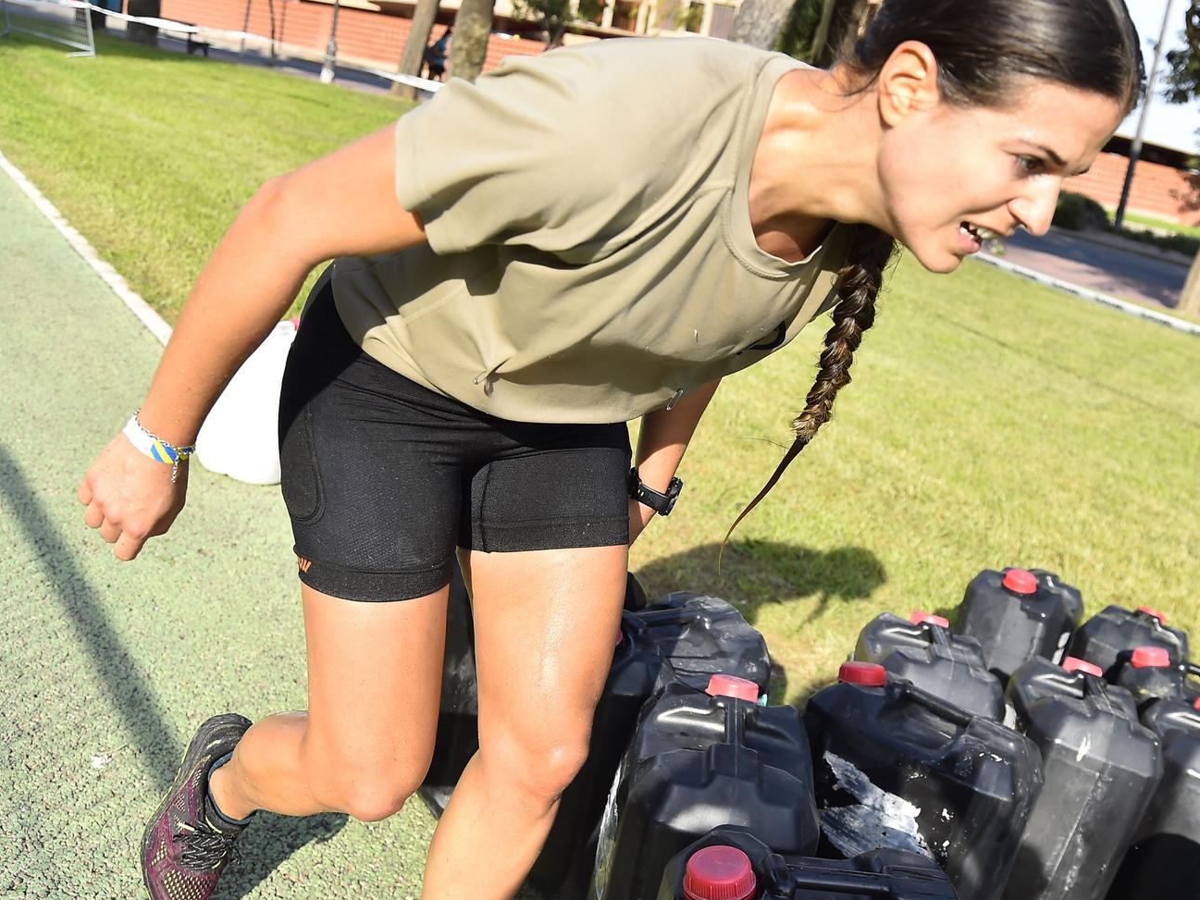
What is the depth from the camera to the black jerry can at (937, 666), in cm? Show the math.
Edge pixels: (858, 634), (1004, 701)
Actual span across the line of sight ≈ 39.3 cm
Apparent span = sqrt((1004 - 858)^2 + (701 - 634)^2) = 161 px
Focal length ≈ 1230 px
Depth = focal length * actual span / apparent span = 1230 * 39.3 / 161 = 300.2 cm
